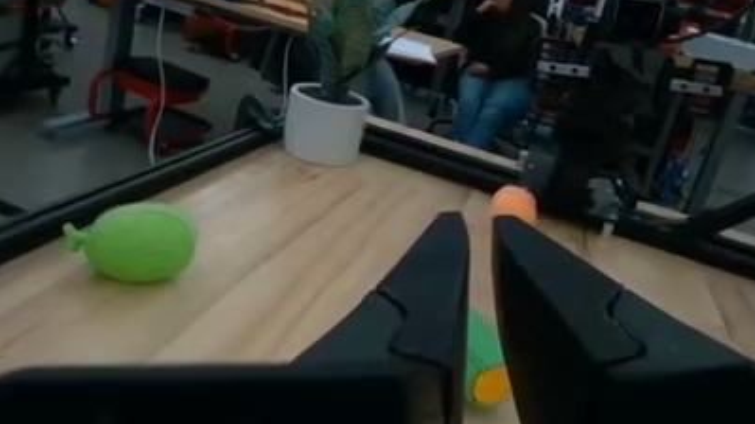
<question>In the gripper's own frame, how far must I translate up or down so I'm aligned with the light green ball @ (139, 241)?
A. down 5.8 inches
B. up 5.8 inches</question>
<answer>A</answer>
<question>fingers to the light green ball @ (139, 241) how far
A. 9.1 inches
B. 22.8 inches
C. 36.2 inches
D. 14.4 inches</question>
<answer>D</answer>
